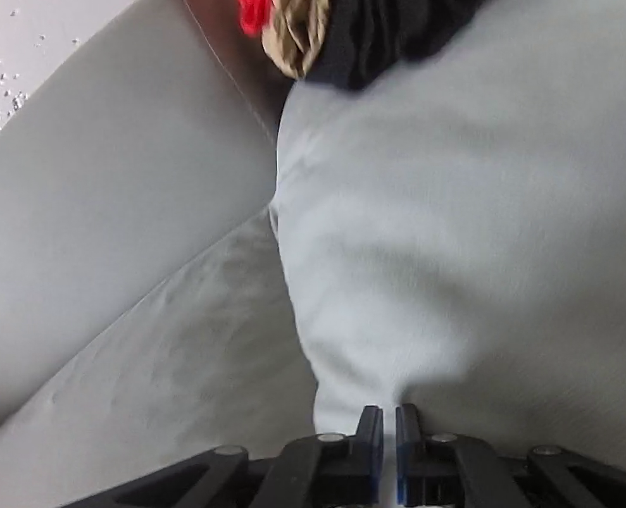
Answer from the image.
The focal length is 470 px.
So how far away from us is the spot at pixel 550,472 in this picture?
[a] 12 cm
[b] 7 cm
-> [b] 7 cm
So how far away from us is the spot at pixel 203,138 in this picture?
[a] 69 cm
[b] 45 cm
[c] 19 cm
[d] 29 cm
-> [b] 45 cm
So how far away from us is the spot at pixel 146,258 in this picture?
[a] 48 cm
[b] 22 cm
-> [a] 48 cm
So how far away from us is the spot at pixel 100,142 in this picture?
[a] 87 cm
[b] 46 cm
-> [b] 46 cm
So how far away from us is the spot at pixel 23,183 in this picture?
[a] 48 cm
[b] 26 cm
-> [a] 48 cm
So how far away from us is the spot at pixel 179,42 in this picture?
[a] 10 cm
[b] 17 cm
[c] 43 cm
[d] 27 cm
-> [c] 43 cm
